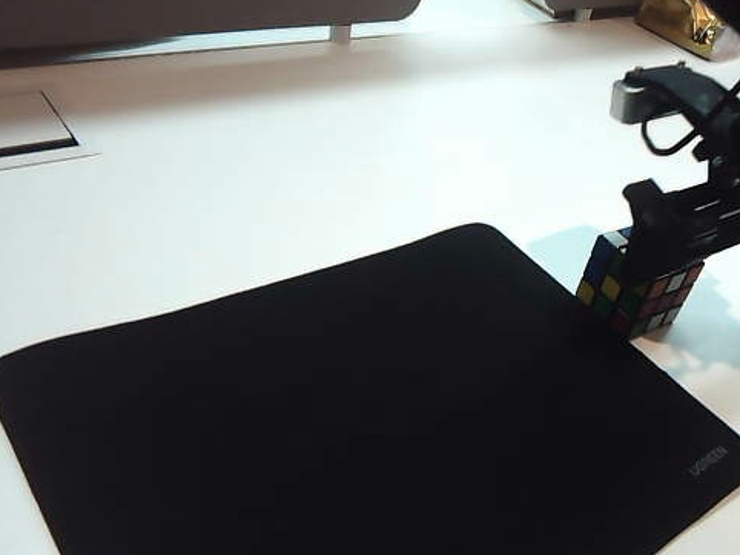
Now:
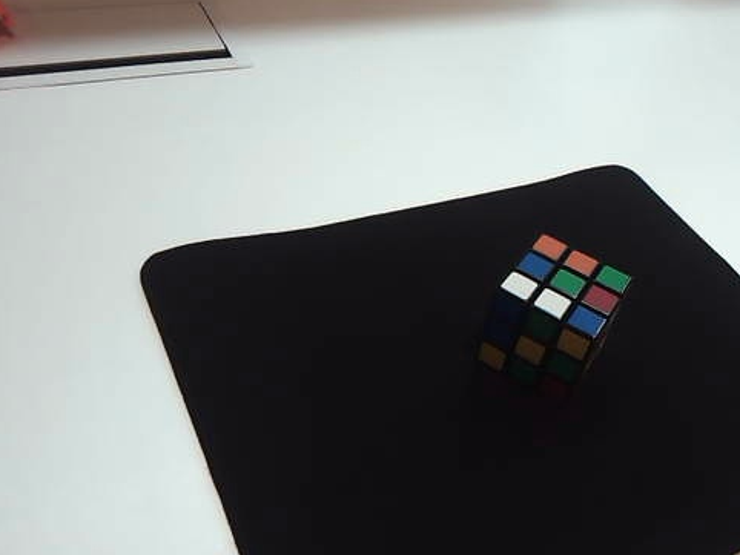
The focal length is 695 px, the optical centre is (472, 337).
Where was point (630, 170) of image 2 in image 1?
[492, 227]
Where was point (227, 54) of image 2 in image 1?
[75, 143]
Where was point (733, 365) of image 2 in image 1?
[598, 403]
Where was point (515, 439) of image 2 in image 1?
[394, 502]
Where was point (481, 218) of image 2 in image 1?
[349, 285]
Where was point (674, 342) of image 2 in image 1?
[543, 387]
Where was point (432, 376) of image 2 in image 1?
[307, 449]
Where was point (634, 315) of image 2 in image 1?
[504, 364]
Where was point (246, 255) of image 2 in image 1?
[102, 347]
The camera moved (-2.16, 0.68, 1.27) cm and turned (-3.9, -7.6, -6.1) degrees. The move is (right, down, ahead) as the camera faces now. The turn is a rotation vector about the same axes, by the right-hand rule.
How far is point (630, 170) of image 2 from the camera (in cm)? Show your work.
Same point in image 1: (492, 227)
Lens distortion: small
Corrected for the turn = (492, 227) rotated by (3.9, 7.6, 6.1) degrees = (600, 184)
Disparity in x = 600 - 630 = -30 px
Pixels from centre = 600 - 472 = 128 px
Depth = (focal length × move right - pixels from centre × move ahead) / disparity = (695 × (-2.16) - 128 × 1.27) / (-30) = (-1501.2 - 162.56) / (-30) = -1663.76 / (-30) = 55.5 cm
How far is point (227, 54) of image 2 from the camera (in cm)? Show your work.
Same point in image 1: (75, 143)
Lens distortion: small
Corrected for the turn = (75, 143) rotated by (3.9, 7.6, 6.1) degrees = (206, 70)
Disparity in x = 206 - 227 = -21 px
Pixels from centre = 206 - 472 = -266 px
Depth = (focal length × move right - pixels from centre × move ahead) / disparity = (695 × (-2.16) - (-266) × 1.27) / (-21) = (-1501.2 - (-337.82)) / (-21) = -1163.38 / (-21) = 55.4 cm
